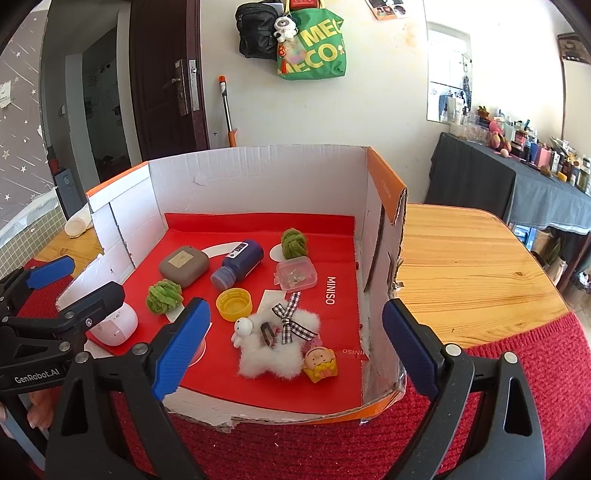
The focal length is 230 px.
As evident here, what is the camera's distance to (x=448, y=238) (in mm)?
268

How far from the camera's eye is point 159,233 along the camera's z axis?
284 millimetres

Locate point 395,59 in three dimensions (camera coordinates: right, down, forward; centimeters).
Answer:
(51.4, -92.0, 83.4)

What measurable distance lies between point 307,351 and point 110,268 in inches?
9.03

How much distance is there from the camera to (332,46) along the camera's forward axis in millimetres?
755

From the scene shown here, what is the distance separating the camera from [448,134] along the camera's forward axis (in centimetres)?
92.1

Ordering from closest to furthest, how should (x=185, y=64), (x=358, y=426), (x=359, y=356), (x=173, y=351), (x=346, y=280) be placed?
(x=173, y=351) → (x=358, y=426) → (x=359, y=356) → (x=346, y=280) → (x=185, y=64)

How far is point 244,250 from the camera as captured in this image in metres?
0.22

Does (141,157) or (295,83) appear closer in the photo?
(295,83)

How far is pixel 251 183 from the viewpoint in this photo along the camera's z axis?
10.09 inches

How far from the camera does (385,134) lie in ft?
3.59

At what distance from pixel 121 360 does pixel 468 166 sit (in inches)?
44.62

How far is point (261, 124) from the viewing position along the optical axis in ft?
3.82

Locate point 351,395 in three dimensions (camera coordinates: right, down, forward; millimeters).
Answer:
(34, 95, 115)

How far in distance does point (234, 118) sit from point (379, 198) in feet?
4.11

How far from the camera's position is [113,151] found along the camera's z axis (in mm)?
3229

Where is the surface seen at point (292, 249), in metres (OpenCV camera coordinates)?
(-0.003, 0.010, 0.224)

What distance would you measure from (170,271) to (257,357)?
0.434ft

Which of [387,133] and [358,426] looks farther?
[387,133]

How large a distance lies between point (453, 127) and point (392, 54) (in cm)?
51.1

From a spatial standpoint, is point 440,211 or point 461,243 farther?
point 440,211

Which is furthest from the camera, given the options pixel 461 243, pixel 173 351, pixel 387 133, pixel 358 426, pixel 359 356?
pixel 387 133

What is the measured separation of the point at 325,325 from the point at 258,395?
0.240ft
